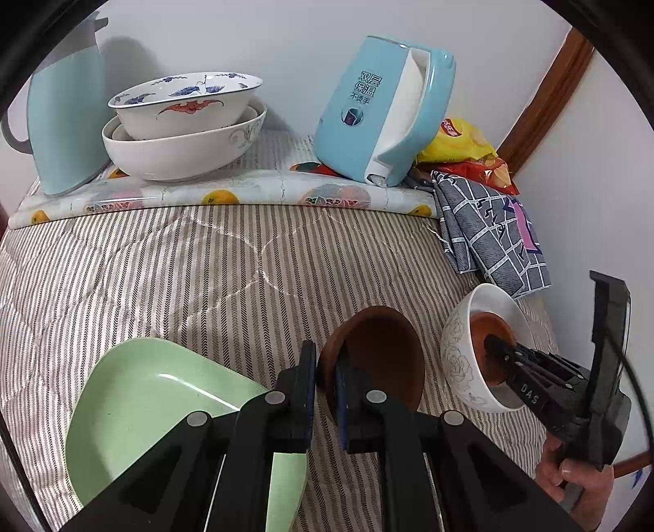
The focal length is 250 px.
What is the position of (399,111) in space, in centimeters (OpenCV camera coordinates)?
(8.3, -18.8, 21.6)

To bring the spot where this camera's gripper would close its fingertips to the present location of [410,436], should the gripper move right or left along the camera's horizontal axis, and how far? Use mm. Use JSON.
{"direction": "right", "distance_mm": 24}

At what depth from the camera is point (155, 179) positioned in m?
0.191

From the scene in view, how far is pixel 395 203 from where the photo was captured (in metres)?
0.286

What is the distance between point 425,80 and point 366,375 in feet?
0.840

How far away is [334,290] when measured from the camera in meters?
0.223

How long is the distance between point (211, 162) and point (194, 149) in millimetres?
29

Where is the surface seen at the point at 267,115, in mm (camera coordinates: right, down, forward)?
(-88, -270, 329)

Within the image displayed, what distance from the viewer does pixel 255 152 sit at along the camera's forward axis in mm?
300

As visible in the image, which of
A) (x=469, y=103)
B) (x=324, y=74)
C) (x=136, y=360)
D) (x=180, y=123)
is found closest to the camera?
(x=136, y=360)

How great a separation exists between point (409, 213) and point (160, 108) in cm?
30.8

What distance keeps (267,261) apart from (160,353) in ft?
0.398

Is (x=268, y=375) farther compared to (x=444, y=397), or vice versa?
(x=444, y=397)

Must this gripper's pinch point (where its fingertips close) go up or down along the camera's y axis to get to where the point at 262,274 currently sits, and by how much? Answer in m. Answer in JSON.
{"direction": "up", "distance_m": 0.043}

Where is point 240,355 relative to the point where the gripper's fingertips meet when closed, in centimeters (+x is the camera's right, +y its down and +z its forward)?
(-6.0, 1.7, 3.9)

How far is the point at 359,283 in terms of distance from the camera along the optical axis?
23.5cm

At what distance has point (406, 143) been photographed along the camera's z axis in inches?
8.41

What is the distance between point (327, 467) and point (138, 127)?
1.069 ft

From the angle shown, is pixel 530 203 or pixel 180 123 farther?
pixel 530 203

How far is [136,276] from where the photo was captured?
172mm

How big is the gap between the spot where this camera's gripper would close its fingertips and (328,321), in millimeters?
75

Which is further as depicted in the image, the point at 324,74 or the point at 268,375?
the point at 324,74

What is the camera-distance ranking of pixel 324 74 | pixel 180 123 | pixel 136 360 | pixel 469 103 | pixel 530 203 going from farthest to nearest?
1. pixel 530 203
2. pixel 469 103
3. pixel 324 74
4. pixel 180 123
5. pixel 136 360

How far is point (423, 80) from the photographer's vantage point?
0.177 metres

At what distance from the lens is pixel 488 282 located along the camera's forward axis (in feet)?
0.873

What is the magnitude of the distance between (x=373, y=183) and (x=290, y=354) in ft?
0.746

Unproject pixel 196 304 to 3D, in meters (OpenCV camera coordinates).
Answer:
(-0.099, 0.016, 0.179)
